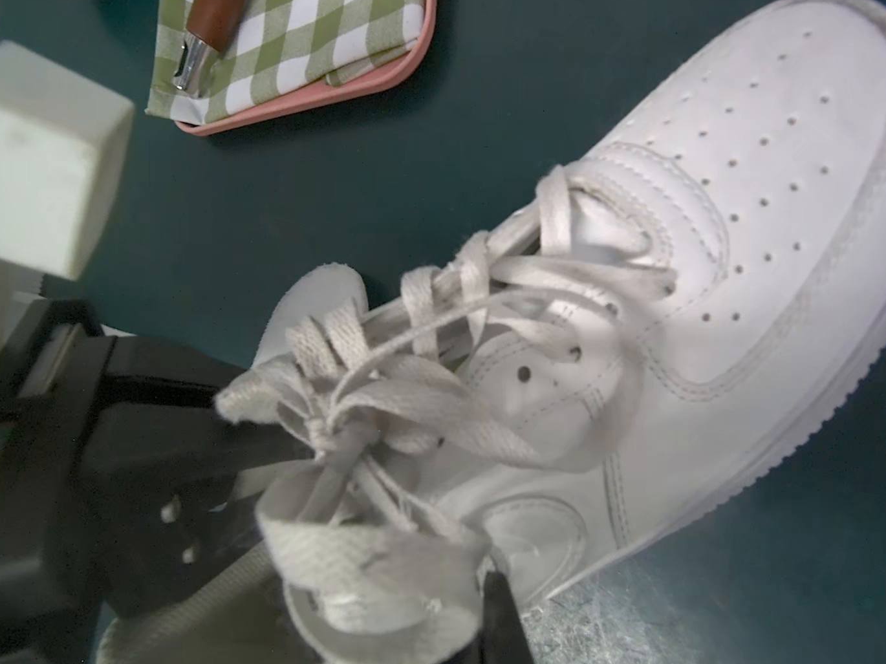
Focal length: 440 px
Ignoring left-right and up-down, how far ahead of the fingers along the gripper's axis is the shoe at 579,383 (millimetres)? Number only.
46
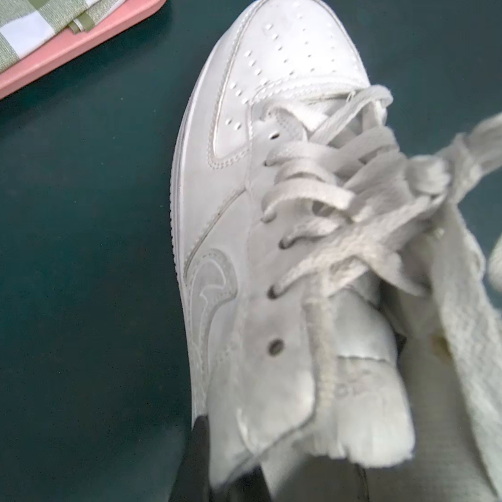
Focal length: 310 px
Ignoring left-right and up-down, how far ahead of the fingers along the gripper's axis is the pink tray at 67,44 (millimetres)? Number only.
146
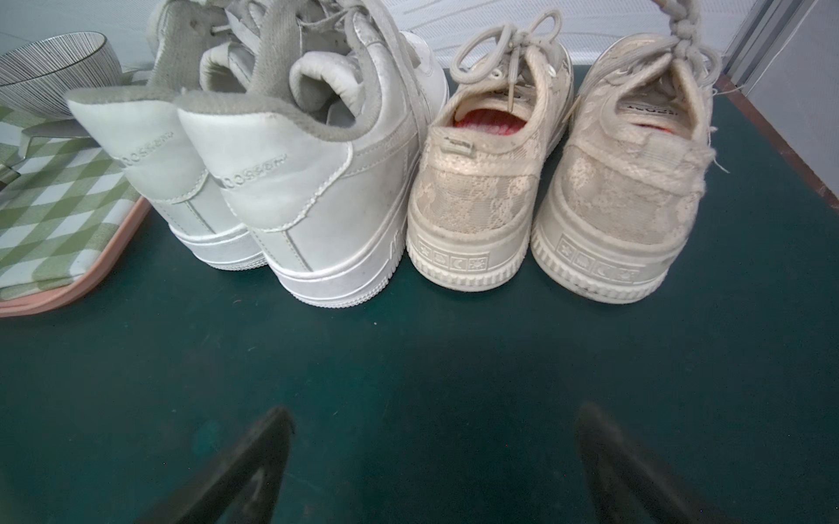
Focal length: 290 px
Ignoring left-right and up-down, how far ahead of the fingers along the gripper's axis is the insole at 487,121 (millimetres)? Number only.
130
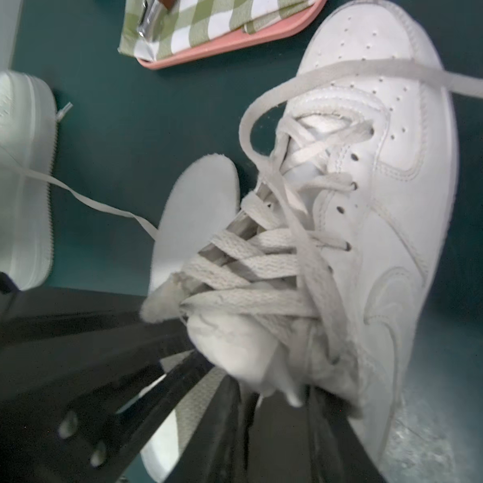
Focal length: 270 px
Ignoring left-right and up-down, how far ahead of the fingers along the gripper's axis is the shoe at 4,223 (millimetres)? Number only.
261
